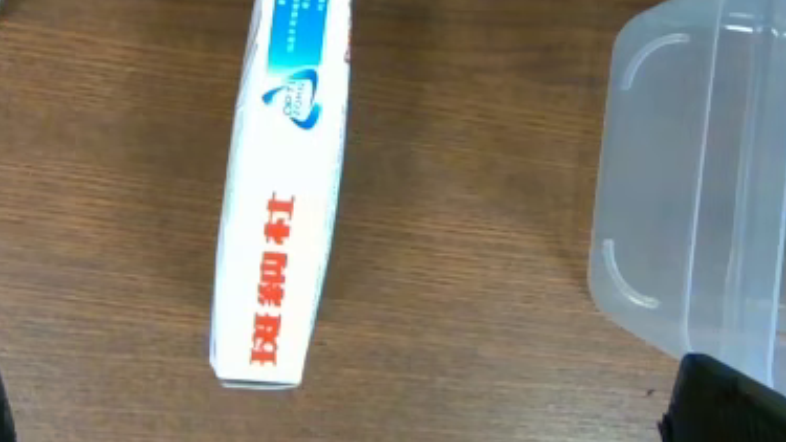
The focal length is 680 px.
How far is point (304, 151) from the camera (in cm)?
18.7
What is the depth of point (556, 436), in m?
0.245
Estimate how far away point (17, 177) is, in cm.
22.7
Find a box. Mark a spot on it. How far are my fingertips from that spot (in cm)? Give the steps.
Where the fingertips would meet: at (339, 396), depth: about 9.5 cm
Box: at (286, 160), depth: about 18.7 cm
Ahead = object depth - fingertip depth = 18.7 - 9.5 = 9.2 cm
Right of the fingertips: about -1.5 cm
Down from the fingertips: about -3.3 cm
Straight-line distance = sqrt(ahead^2 + right^2 + down^2) = sqrt(9.2^2 + (-1.5)^2 + (-3.3)^2) = 9.9 cm
